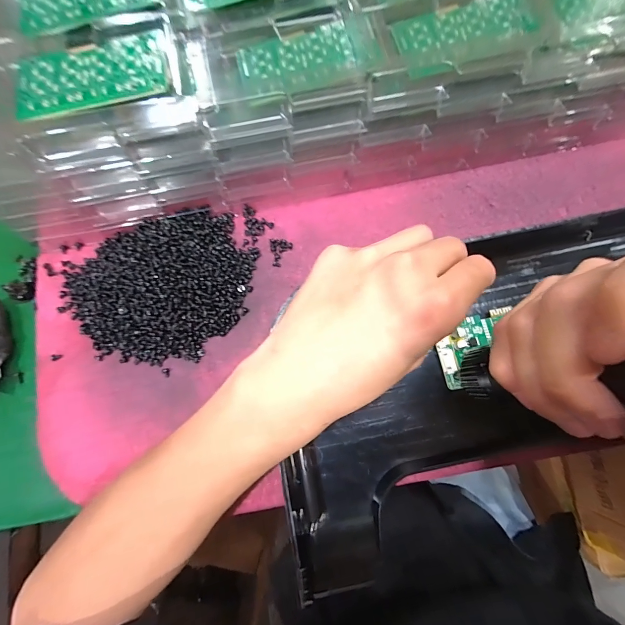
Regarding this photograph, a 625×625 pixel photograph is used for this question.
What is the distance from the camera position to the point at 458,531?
0.360m

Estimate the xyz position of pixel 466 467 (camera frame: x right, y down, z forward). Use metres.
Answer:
(0.105, 0.105, 0.234)

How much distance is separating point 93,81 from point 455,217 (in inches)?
10.47

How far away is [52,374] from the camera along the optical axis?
248mm

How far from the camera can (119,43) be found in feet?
0.705

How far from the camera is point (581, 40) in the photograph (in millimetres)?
222

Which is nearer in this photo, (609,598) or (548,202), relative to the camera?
(548,202)

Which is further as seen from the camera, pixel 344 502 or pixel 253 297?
pixel 253 297

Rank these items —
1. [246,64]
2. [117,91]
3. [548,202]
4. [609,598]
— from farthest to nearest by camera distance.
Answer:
[609,598], [548,202], [246,64], [117,91]

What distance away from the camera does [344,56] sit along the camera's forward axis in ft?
0.758

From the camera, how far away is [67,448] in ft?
0.793

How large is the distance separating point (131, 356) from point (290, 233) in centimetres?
15.2

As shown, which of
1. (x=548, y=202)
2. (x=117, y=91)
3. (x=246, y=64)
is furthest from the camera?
(x=548, y=202)

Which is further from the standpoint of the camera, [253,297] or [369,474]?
[253,297]

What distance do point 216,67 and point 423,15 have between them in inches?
6.06

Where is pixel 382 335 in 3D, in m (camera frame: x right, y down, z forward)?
(0.031, 0.010, 0.150)

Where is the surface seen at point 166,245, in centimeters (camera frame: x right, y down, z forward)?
(-10.7, -4.9, 25.2)

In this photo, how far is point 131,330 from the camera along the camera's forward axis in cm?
25.0

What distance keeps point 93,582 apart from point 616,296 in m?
0.265

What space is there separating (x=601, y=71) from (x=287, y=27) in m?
0.212

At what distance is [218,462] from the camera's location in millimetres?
169

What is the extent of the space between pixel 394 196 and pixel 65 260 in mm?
267

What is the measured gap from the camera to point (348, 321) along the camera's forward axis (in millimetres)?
156
